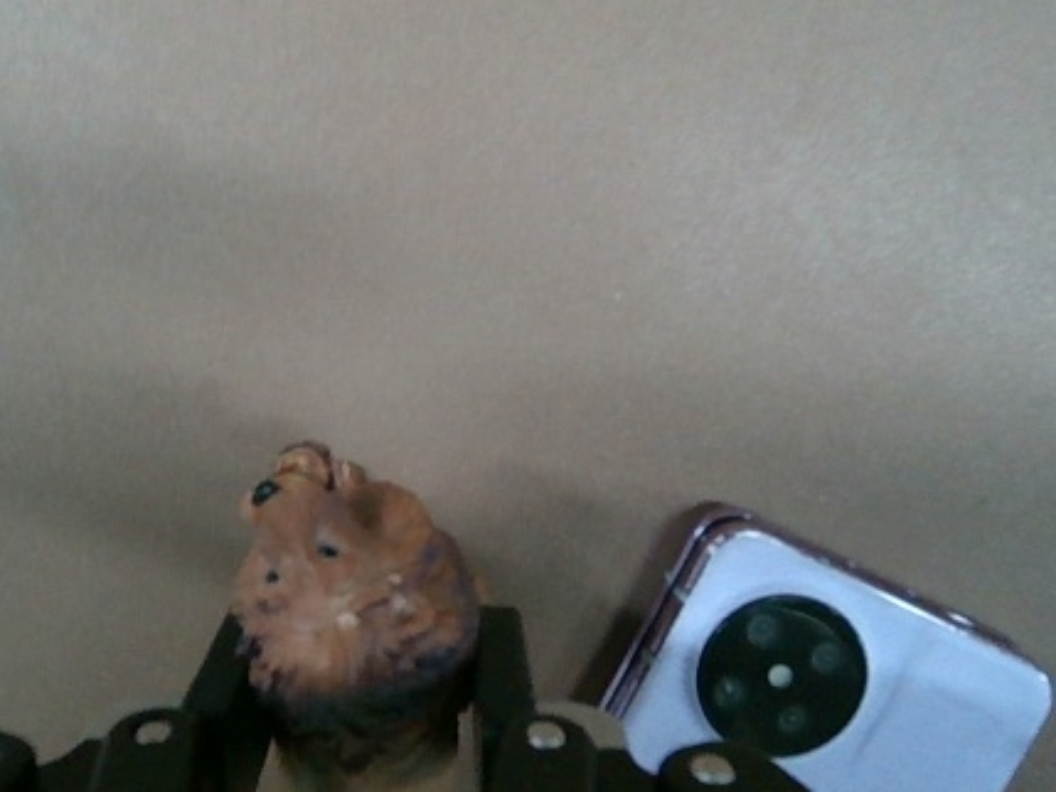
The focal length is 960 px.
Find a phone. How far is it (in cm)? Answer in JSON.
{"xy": [904, 712], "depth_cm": 17.1}
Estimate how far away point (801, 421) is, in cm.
18.2
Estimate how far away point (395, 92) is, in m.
0.18
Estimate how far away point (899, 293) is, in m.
0.18
